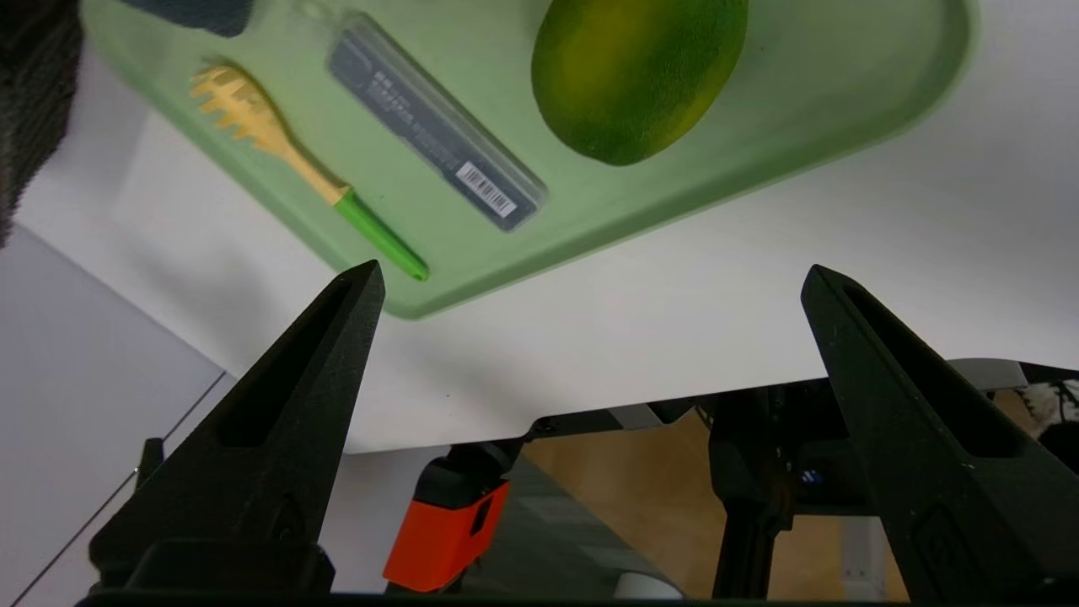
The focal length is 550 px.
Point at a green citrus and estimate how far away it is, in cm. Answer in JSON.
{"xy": [636, 71], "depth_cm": 16.8}
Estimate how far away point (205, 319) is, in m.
0.623
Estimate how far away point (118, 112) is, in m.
0.395
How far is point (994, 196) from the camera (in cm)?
20.9
